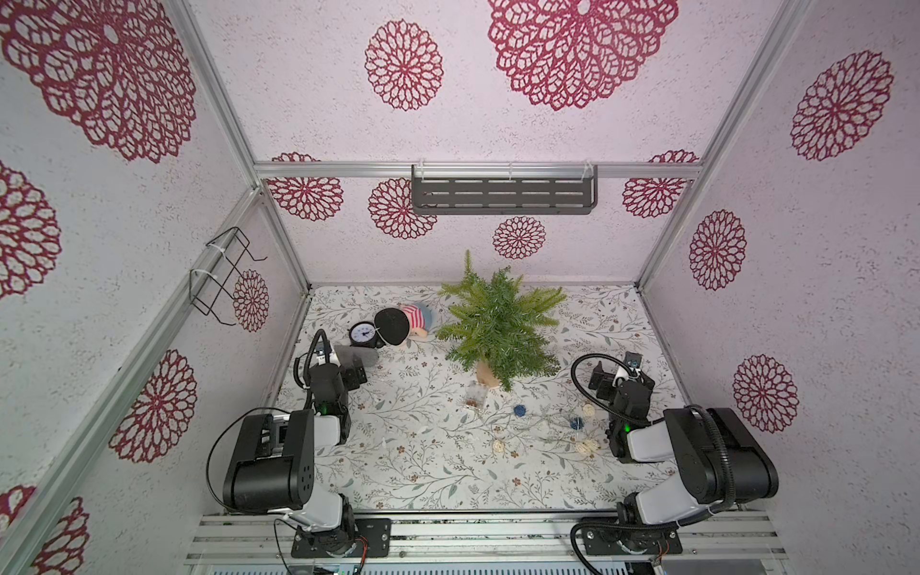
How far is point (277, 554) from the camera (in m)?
0.729
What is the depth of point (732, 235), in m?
0.884
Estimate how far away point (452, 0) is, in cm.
70.0
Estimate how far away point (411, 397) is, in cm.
96.9
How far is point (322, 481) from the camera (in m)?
0.834
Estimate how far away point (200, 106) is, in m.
0.775
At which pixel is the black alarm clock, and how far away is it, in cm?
(361, 333), 107.7 cm
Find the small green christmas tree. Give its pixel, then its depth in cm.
(500, 325), 75.8 cm
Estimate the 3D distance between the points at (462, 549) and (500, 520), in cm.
10.2
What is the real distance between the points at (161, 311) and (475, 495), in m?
0.741
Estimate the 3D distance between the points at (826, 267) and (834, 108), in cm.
28.4
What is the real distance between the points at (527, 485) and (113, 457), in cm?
78.1
